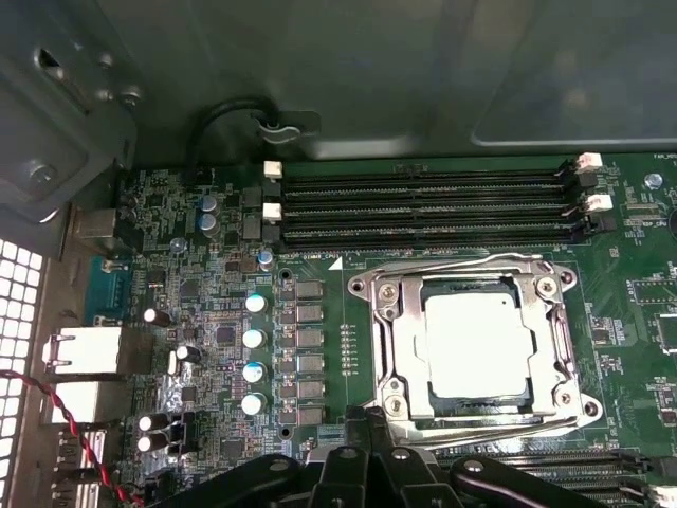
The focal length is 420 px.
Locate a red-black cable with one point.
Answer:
(63,413)

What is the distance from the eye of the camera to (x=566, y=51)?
14.4 centimetres

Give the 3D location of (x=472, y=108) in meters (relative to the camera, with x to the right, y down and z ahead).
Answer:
(0.056, -0.063, 0.174)

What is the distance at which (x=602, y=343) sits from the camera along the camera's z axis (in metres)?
0.18

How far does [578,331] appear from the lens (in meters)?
0.18

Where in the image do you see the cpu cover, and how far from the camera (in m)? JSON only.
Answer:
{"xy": [394, 339], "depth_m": 0.175}

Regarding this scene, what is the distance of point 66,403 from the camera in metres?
0.15

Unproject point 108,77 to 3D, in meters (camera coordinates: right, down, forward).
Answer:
(-0.079, -0.062, 0.143)

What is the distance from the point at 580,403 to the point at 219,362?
0.15 m

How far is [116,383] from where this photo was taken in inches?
6.36

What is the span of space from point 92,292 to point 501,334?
0.568 feet

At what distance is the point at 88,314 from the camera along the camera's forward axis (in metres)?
0.17

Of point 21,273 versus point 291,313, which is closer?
point 21,273

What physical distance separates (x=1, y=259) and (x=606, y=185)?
0.825ft

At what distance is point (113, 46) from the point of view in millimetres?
133

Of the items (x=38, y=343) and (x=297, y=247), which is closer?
(x=38, y=343)

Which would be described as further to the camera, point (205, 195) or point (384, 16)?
point (205, 195)

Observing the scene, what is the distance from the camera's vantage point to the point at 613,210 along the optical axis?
0.20 m

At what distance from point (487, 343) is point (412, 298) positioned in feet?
0.12
